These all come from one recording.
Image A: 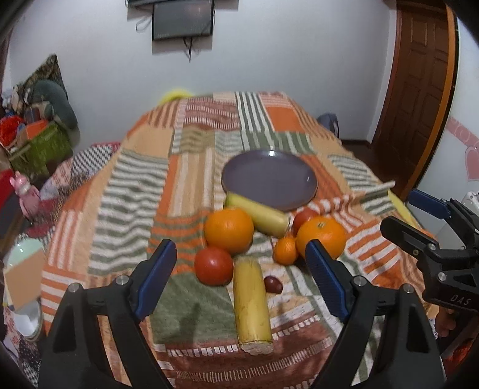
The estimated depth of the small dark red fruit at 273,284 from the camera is 20.3 centimeters.
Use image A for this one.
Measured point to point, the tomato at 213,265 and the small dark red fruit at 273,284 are 7.4 centimeters apart.
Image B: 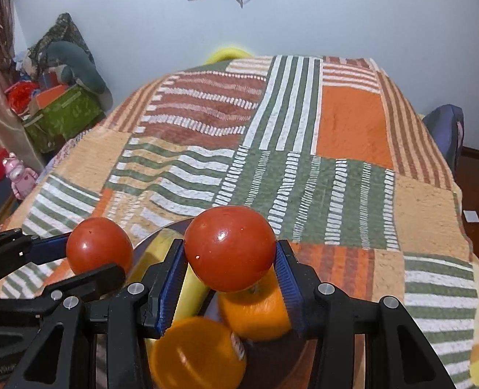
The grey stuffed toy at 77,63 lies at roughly 95.6 centimeters from the camera.
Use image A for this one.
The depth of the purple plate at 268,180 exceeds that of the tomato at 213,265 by 18.1 centimeters.
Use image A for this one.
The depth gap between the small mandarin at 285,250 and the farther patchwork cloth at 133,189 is 10.0 centimeters.
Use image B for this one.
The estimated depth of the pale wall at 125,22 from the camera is 88.3 centimeters.
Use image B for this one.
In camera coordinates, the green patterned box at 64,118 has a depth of 101.9 centimeters.
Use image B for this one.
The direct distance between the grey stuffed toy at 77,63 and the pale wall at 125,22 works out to 40.0 centimeters.
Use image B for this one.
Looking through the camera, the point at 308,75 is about 38.3 centimeters away.
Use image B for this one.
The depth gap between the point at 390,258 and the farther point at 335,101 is 15.4 centimeters.
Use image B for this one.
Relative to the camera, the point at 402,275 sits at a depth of 16.4 centimeters.
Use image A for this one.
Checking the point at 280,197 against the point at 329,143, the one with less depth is the point at 280,197.
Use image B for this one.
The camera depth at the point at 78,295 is 8.7 centimeters.
